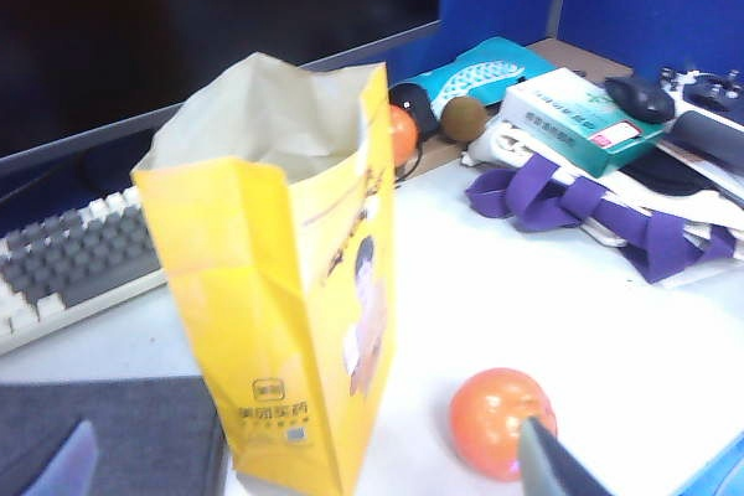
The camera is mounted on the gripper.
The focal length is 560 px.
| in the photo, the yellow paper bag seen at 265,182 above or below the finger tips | above |
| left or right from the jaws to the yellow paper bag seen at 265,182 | left |
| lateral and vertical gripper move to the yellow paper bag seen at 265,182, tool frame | 36 millimeters left, 42 millimeters down |
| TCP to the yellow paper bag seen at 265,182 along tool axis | 170 millimeters |
